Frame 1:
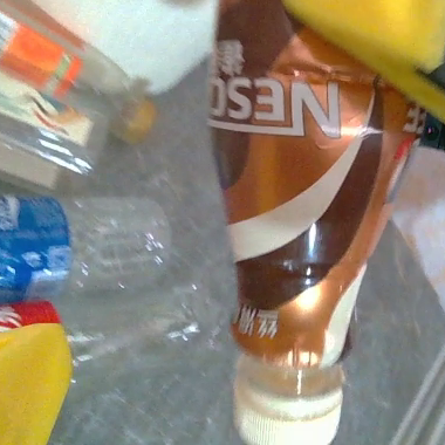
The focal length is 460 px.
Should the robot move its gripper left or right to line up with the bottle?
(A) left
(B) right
(A)
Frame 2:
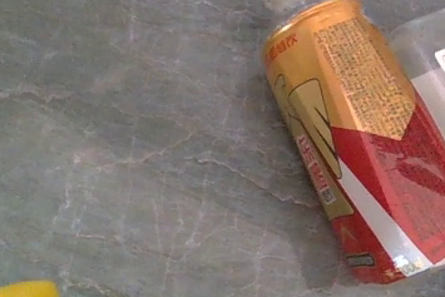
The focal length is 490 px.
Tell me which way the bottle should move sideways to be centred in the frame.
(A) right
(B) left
(B)
